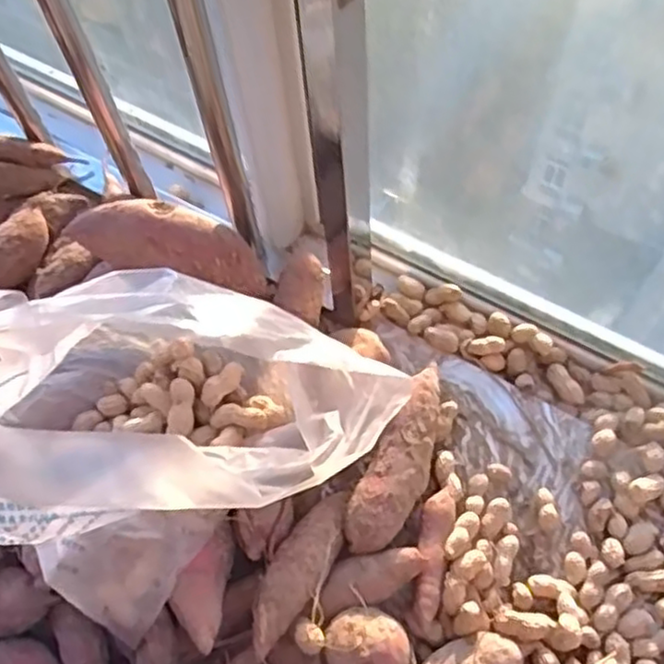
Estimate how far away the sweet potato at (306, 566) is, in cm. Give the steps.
Edges: (347, 492), (257, 658)
Real span ≈ 13.4 cm
Apparent span = √((347 - 257)² + (658 - 492)²) = 189 px
Focal length ≈ 710 px
Distance = focal length · real span / apparent span = 710 · 13.4 / 189 = 50.3 cm
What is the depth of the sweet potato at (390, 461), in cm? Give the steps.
Edges: (437, 374), (350, 551)
Real span ≈ 15.2 cm
Apparent span = √((437 - 350)² + (551 - 374)²) = 197 px
Distance = focal length · real span / apparent span = 710 · 15.2 / 197 = 54.8 cm
